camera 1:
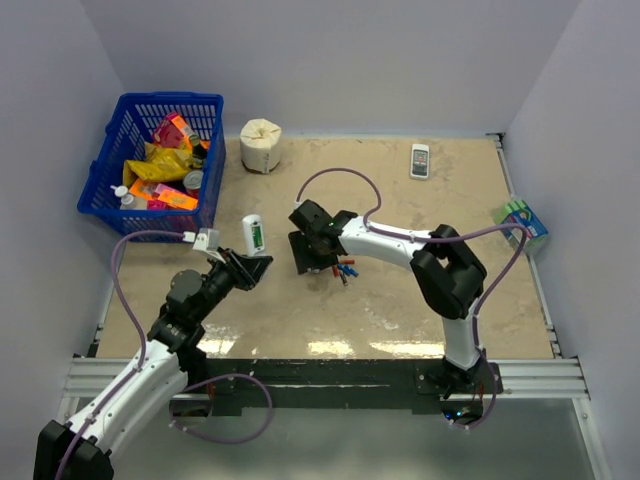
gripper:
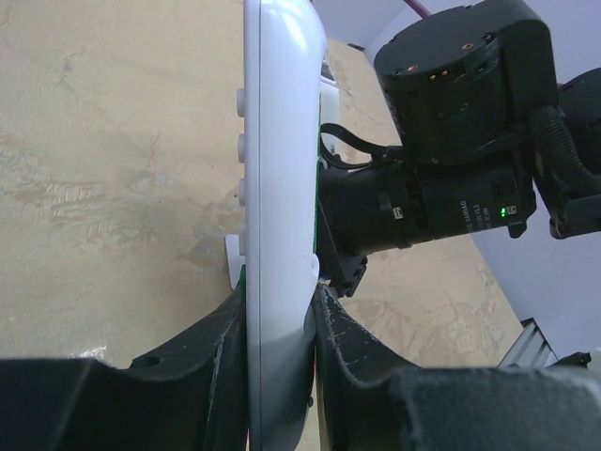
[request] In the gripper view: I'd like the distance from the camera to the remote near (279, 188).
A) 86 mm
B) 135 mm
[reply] A) 86 mm
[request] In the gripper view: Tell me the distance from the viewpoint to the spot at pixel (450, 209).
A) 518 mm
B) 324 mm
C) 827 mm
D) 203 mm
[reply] D) 203 mm
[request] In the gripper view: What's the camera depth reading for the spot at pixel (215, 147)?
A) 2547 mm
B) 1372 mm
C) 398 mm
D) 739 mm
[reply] C) 398 mm
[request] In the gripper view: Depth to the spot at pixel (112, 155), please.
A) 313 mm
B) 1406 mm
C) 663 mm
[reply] A) 313 mm
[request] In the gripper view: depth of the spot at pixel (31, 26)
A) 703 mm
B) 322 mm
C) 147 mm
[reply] B) 322 mm
